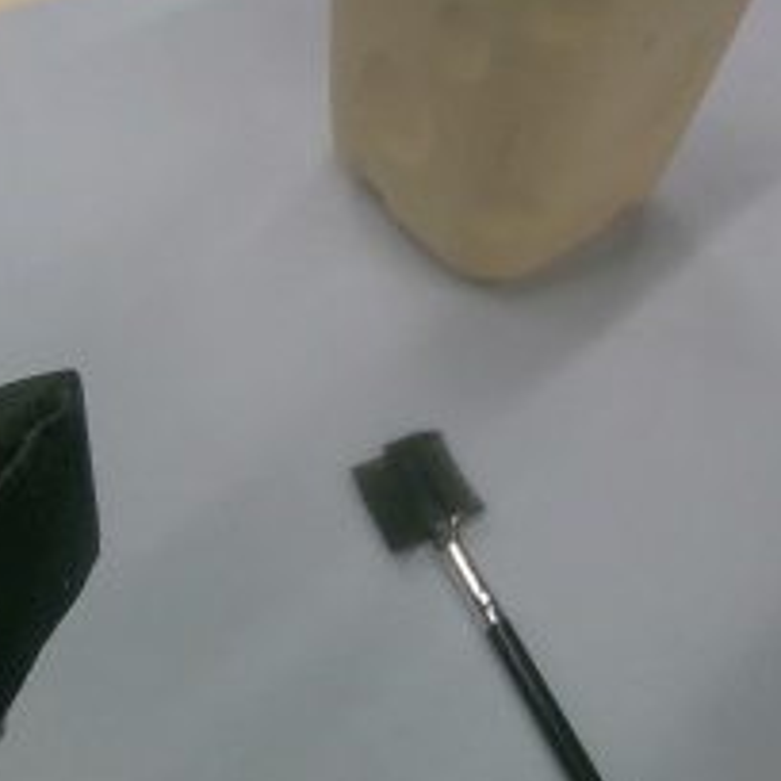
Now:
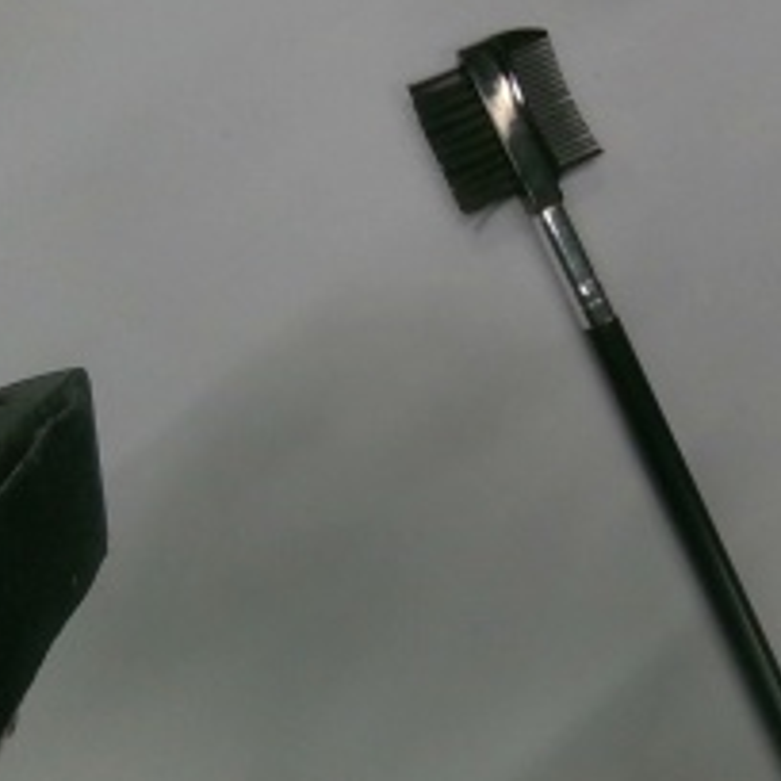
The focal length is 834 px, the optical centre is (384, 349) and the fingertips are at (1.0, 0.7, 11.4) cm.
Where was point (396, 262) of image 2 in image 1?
[343, 588]
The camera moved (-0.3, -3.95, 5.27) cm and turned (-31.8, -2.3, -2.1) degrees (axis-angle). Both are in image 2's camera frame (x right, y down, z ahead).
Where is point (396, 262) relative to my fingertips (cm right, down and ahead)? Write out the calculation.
In image 1: (343, 588)
Lens distortion: small
With the camera's turn undone = (343, 588) rotated by (31.8, 2.3, 2.1) degrees = (377, 112)
Parallax in y = 112 - 262 = -150 px
Pixels from centre = 112 - 349 = -237 px
Depth = (focal length * move down - pixels from centre * move ahead) / parallax = (834 * (-3.95) - (-237) * 5.27) / (-150) = (-3294.3 - (-1248.99)) / (-150) = -2045.31 / (-150) = 13.6 cm
Right of the camera = (x - centre x) * depth / focal length = (396 - 384) * 13.6 / 834 = 0.2 cm
Down from the camera = (y - centre y) * depth / focal length = (262 - 349) * 13.6 / 834 = -1.4 cm
From the fingertips = (right, down, depth) - fingertips = (0.2, -1.4, 13.6) - (1.0, 0.7, 11.4) = (-0.8, -2.1, 2.2) cm
Between the fingers? no
